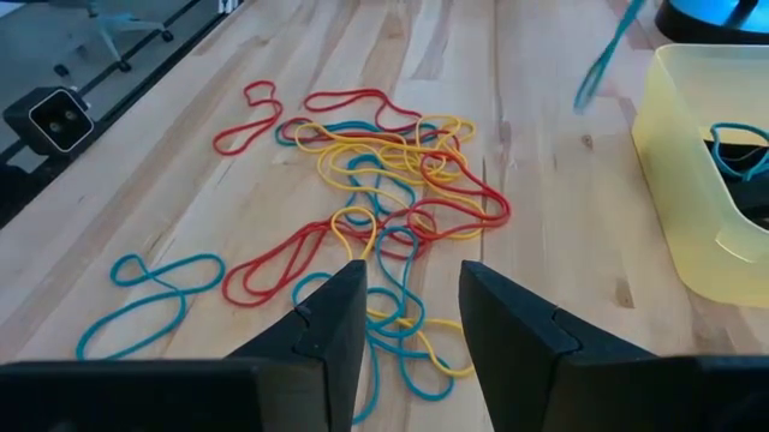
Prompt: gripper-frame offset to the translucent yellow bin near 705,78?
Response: Right by 23.8 cm, then up by 4.8 cm, then forward by 22.2 cm.

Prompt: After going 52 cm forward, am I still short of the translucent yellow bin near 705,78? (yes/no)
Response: No.

